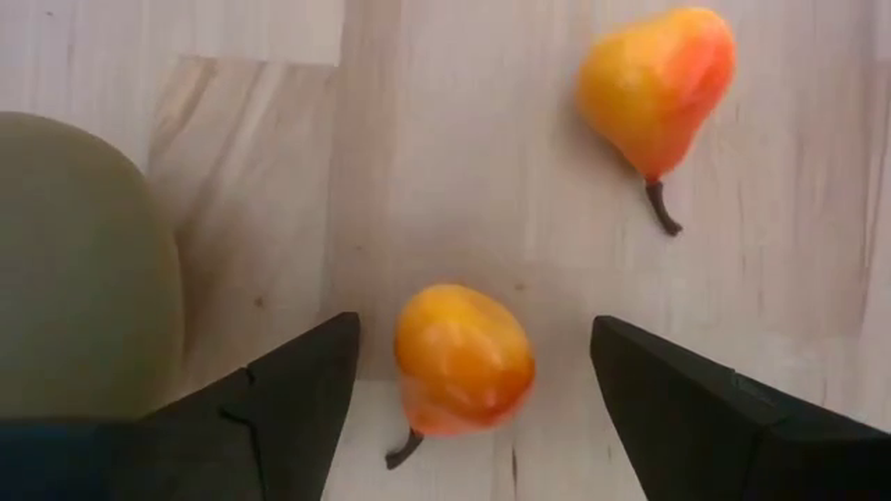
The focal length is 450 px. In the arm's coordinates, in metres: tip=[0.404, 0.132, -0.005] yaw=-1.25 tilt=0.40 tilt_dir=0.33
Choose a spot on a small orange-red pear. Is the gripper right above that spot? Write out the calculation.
Small orange-red pear: pixel (464, 358)
Where the gripper would land: (485, 331)
Error right in the picture ≈ -0.006 m
Error up in the picture ≈ -0.002 m
Picture right, in the arm's axes = (cos(yaw), sin(yaw)) = (cos(-1.25), sin(-1.25)) = (0.315, -0.949)
Picture up, in the arm's axes = (-sin(yaw), cos(yaw)) = (0.949, 0.315)
Move = error right × picture right + error up × picture up = -0.006 × (0.315, -0.949) + (-0.002) × (0.949, 0.315) = (-0.004, 0.005) m
Goal = tip + move = (0.404, 0.132) + (-0.004, 0.005) = (0.400, 0.137) m
Distance to move = √((-0.004)² + 0.005²) = 0.006 m
Lined up (within 0.02 m)? 0.006 < 0.02, so yes
